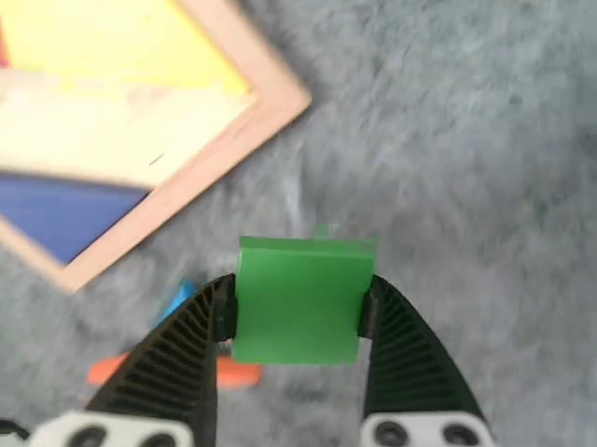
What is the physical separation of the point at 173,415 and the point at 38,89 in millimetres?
111

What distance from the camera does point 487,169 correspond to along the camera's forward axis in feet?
0.465

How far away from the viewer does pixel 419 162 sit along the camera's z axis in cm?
14.1

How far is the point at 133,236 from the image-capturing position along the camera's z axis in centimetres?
15.4

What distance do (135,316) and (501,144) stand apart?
0.511 ft

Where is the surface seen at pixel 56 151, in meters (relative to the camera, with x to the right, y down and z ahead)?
(-0.080, -0.023, 0.144)

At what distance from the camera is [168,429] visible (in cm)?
7.4

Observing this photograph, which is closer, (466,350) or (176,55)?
(176,55)

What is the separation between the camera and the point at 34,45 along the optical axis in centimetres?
12.7

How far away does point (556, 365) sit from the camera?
185 mm

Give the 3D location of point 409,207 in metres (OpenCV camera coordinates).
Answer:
(0.041, -0.004, 0.149)

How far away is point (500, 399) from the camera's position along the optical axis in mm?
197

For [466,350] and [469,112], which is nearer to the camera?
[469,112]

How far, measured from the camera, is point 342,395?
0.658 feet

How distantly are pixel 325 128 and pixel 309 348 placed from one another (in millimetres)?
69

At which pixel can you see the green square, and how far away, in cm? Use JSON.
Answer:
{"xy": [298, 295], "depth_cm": 12.0}

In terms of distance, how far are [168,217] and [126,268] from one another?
0.120 feet

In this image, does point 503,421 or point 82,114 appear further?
point 503,421
